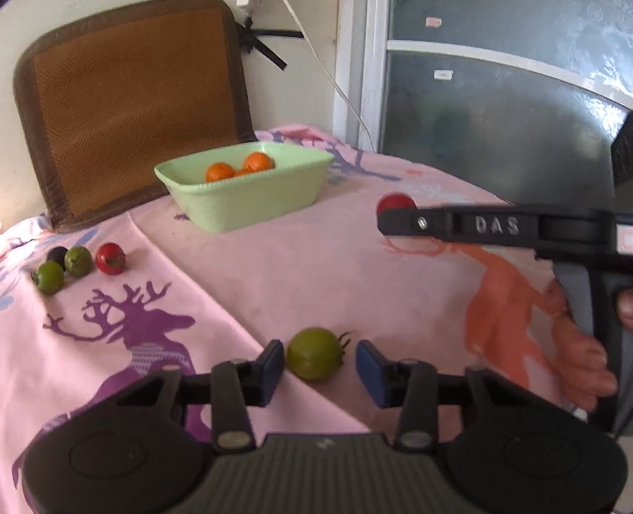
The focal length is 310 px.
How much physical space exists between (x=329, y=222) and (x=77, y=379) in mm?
254

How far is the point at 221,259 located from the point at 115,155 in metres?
0.319

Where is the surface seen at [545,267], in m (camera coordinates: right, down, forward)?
(0.243, 0.007, 0.262)

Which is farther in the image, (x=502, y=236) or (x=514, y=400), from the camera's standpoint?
(x=502, y=236)

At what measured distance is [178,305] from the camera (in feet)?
0.634

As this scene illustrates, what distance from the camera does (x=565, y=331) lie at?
126 mm

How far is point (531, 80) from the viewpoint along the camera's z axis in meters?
0.368

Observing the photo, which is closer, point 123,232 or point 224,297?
point 224,297

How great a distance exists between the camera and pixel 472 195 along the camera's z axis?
403 mm

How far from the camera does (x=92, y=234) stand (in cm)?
29.5

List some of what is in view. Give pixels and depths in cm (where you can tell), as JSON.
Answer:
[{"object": "green tomato", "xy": [314, 354], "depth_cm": 13.9}, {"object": "glass door", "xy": [504, 116]}, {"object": "basin", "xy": [256, 199], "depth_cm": 27.8}, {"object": "red tomato", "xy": [394, 202]}]

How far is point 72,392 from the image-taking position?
0.400 ft

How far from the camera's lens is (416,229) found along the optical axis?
0.175 metres

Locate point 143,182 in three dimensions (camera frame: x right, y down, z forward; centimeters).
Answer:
(-27.8, -12.3, 43.1)

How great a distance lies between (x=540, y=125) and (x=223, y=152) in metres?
0.522

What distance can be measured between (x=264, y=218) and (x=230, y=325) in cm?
14.7

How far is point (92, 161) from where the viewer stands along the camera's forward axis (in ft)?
1.188

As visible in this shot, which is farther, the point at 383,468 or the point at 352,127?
the point at 352,127
